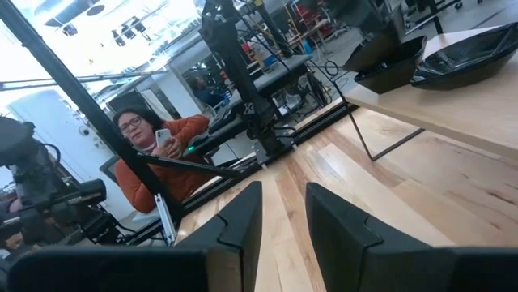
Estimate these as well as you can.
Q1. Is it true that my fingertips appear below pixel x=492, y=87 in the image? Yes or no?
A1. Yes

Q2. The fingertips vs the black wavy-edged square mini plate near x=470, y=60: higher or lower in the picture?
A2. Lower

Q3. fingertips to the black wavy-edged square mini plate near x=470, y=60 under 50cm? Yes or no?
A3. Yes

